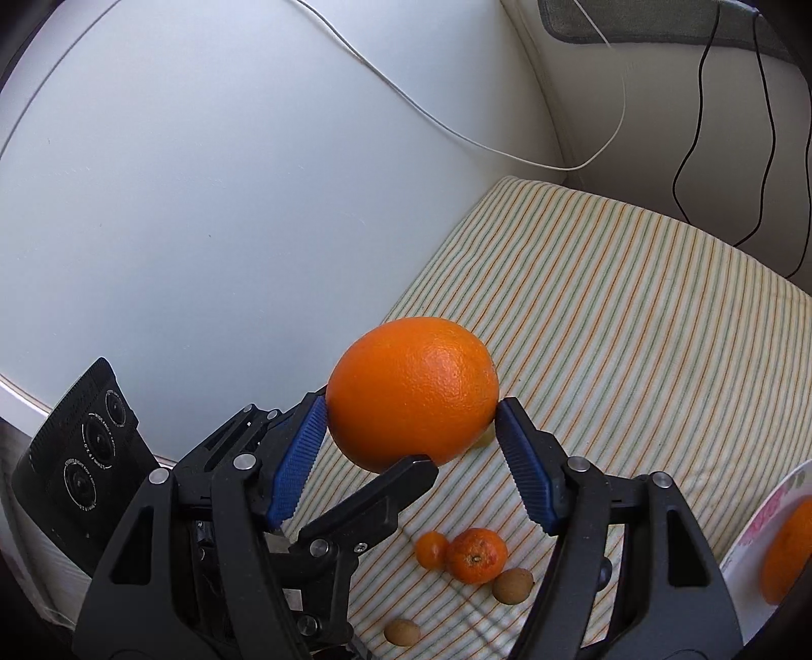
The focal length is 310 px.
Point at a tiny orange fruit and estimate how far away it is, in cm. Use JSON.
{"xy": [432, 549], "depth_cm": 16.4}
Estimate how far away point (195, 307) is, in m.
0.194
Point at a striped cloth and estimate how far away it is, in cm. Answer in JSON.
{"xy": [635, 325], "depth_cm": 18.0}
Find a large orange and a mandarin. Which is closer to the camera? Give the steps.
Large orange: pixel (411, 391), depth ≈ 10.0 cm
Mandarin: pixel (477, 555), depth ≈ 14.1 cm
Depths: 10.0 < 14.1
Closer to the camera: large orange
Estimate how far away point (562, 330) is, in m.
0.211
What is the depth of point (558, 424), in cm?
18.3
